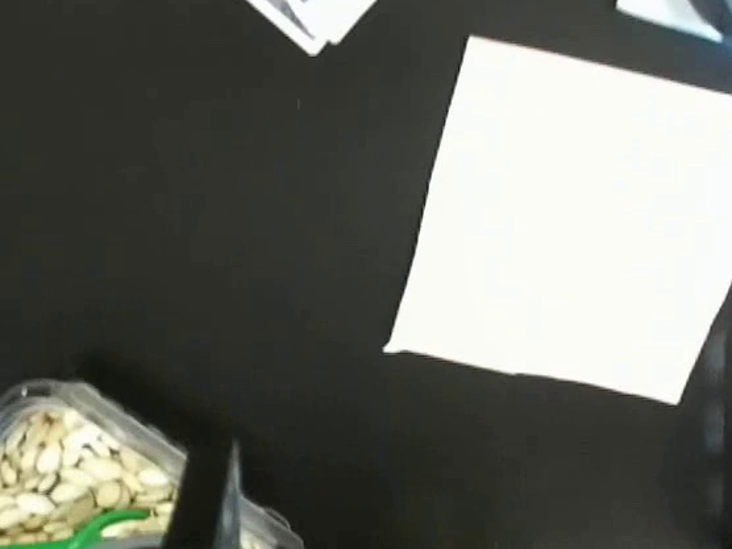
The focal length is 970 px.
Depth estimate for point (246, 386), please. Answer in cm. Answer: Its depth is about 51.0 cm.
depth of point (475, 335)
Answer in cm. Answer: Maybe 50.8 cm.
Point (84, 117) is how far from the camera? Answer in cm. Answer: Roughly 46.1 cm from the viewpoint.
What's the depth of point (236, 233) in this frame? Answer in cm. Answer: Approximately 48.3 cm.
